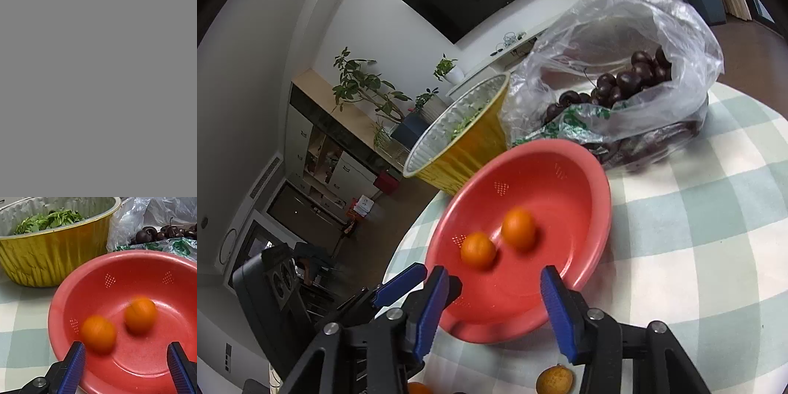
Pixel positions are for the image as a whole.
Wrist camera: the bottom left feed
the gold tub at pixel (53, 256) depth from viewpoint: 0.234 meters.
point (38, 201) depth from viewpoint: 0.365 meters.
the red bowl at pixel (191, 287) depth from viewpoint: 0.214 meters.
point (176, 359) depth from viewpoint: 0.094 meters.
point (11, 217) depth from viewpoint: 0.339 meters.
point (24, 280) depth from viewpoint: 0.274 meters.
